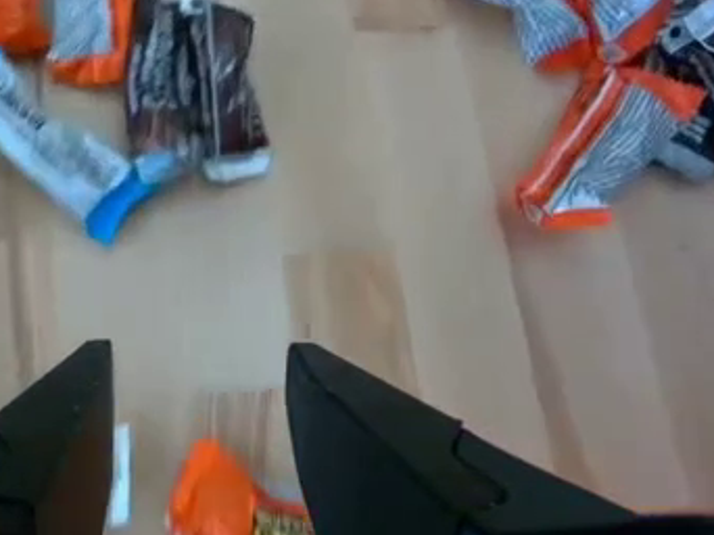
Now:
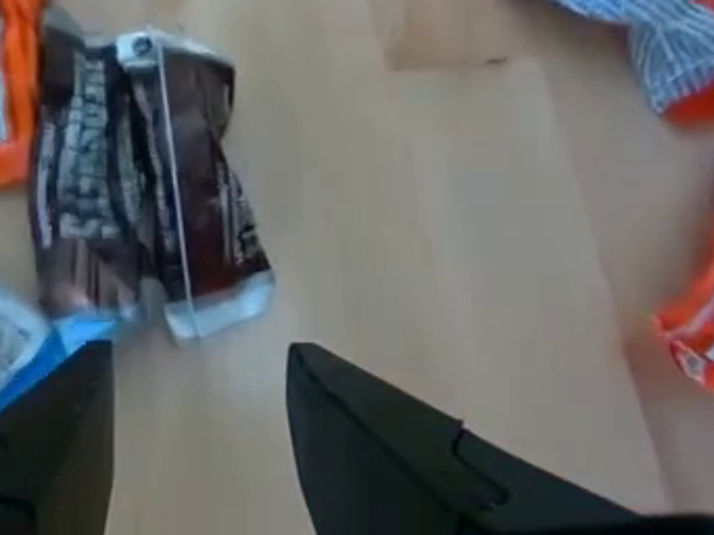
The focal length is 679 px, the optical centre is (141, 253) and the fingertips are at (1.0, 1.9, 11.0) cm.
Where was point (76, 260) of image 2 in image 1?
[151, 122]
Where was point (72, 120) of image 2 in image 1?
[151, 43]
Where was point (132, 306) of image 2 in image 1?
[185, 149]
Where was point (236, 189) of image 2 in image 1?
[251, 92]
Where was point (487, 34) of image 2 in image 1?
[422, 10]
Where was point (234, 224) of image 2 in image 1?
[248, 112]
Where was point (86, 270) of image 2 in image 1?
[158, 128]
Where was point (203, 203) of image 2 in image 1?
[230, 98]
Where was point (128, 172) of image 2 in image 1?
[184, 76]
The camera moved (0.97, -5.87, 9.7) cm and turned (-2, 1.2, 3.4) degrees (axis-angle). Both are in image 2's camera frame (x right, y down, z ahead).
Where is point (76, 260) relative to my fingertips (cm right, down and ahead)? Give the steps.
In image 1: (151, 122)
Lens distortion: small
With the camera's turn undone = (151, 122) rotated by (2, -1.2, -3.4) degrees = (128, 97)
Parallax in y = 97 − 260 = -163 px
Pixels from centre = 97 − 253 = -156 px
Depth = (focal length × move down − pixels from centre × move ahead) / parallax = (679 × (-5.87) − (-156) × 9.7) / (-163) = (-3985.73 − (-1513.2)) / (-163) = -2472.53 / (-163) = 15.2 cm
Right of the camera = (x − centre x) × depth / focal length = (76 − 141) × 15.2 / 679 = -1.5 cm
Down from the camera = (y − centre y) × depth / focal length = (260 − 253) × 15.2 / 679 = 0.2 cm
Offset = (right, down, depth) − fingertips = (-1.5, 0.2, 15.2) − (1.0, 1.9, 11.0) = (-2.5, -1.7, 4.2) cm
Between the fingers? no
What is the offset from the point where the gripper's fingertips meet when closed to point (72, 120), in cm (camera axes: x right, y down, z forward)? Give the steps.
In image 1: (151, 43)
Lens distortion: small
With the camera's turn undone = (151, 43) rotated by (2, -1.2, -3.4) degrees = (123, 17)
Parallax in y = 17 − 120 = -103 px
Pixels from centre = 17 − 253 = -236 px
Depth = (focal length × move down − pixels from centre × move ahead) / parallax = (679 × (-5.87) − (-236) × 9.7) / (-103) = (-3985.73 − (-2289.2)) / (-103) = -1696.53 / (-103) = 16.5 cm
Right of the camera = (x − centre x) × depth / focal length = (72 − 141) × 16.5 / 679 = -1.7 cm
Down from the camera = (y − centre y) × depth / focal length = (120 − 253) × 16.5 / 679 = -3.2 cm
Offset = (right, down, depth) − fingertips = (-1.7, -3.2, 16.5) − (1.0, 1.9, 11.0) = (-2.7, -5.1, 5.5) cm
Between the fingers? no
